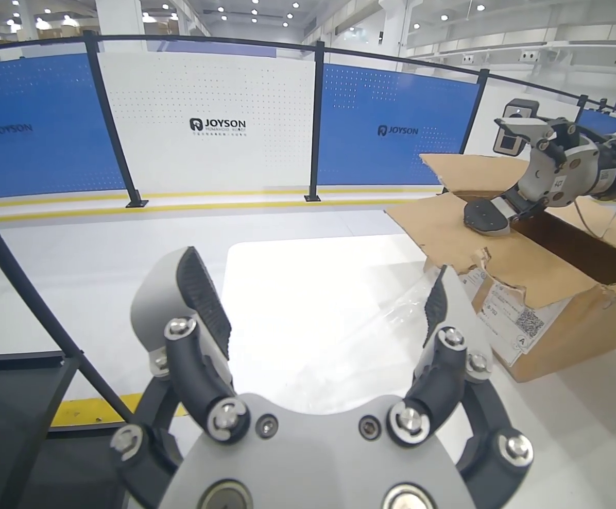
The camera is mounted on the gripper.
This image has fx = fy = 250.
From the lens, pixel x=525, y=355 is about 0.9 feet away.
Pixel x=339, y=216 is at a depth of 6.6 feet.
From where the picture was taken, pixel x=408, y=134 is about 7.1 feet away.
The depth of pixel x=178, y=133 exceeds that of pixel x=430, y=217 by 4.9 feet.
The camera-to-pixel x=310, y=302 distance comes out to 1.3 feet.
